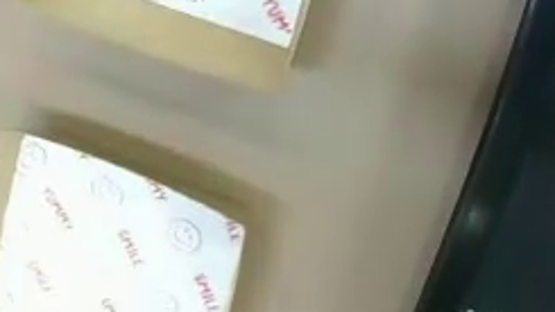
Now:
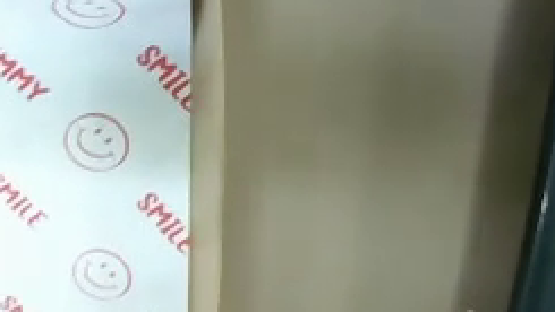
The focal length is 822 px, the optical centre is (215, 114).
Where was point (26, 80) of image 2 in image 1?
out of view
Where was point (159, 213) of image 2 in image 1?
out of view
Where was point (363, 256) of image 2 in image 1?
out of view
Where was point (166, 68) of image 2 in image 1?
out of view
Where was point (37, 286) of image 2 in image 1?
out of view
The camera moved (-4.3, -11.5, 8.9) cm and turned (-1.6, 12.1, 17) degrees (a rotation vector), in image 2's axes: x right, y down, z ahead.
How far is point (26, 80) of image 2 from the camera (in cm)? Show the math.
Match in image 1: out of view, so can't triangulate
Depth by eye: about 21.4 cm
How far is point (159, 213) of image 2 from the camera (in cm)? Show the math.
Match in image 1: out of view, so can't triangulate
Depth by eye: about 22.5 cm
